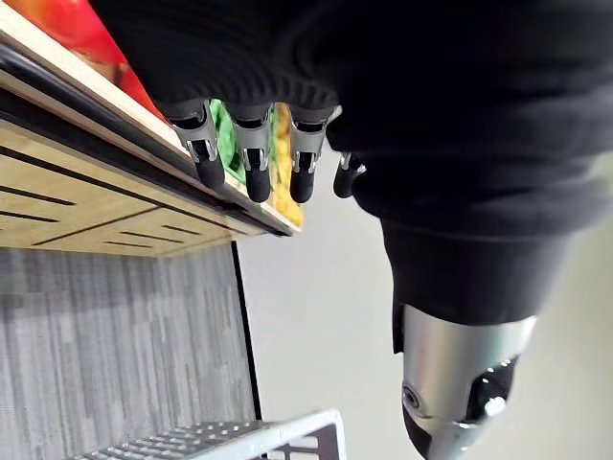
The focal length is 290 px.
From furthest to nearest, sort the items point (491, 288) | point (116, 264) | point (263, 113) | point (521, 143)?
point (116, 264) > point (263, 113) > point (491, 288) > point (521, 143)

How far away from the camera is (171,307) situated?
1137mm

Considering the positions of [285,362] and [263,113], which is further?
[285,362]

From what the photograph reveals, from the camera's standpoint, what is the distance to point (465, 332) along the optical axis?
8.9 cm

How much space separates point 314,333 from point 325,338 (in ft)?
0.246

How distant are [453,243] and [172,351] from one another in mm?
1263

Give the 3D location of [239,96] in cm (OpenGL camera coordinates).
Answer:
(-2.1, 4.0, -8.1)

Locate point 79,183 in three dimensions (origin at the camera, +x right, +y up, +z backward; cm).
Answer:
(-33.4, 8.0, -41.1)

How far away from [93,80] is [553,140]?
292 millimetres

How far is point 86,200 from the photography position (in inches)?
18.86

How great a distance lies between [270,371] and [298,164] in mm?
2004

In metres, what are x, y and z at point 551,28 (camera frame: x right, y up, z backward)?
(0.034, 0.030, -0.041)

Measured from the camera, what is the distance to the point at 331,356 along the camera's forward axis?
1.888m

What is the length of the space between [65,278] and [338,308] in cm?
143.5

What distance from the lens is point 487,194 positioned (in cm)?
5.8

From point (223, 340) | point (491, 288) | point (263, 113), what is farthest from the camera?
point (223, 340)

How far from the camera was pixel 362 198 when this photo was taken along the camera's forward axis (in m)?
0.077

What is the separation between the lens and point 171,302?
114.2 cm

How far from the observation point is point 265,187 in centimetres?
18.5

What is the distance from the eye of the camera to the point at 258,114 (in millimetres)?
125

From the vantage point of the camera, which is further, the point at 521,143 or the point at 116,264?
the point at 116,264

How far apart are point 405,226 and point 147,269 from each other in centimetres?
116.2

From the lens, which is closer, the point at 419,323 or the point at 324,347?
the point at 419,323
